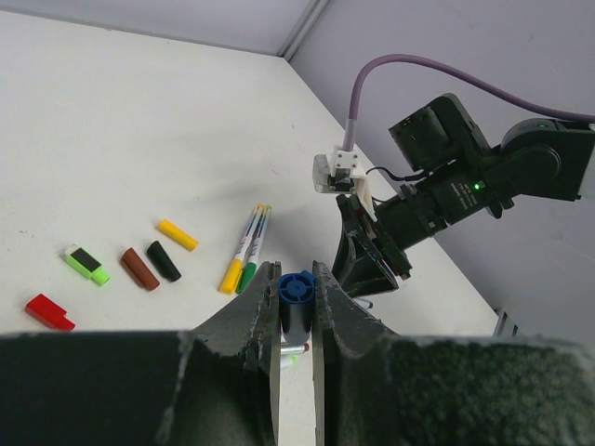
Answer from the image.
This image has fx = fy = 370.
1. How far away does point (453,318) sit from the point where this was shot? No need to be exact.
586 mm
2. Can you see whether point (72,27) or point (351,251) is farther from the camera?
point (72,27)
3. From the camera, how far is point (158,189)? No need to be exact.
394 mm
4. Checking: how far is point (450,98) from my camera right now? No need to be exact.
332 mm
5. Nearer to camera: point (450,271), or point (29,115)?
point (29,115)
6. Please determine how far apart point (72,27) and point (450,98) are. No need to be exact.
474 mm
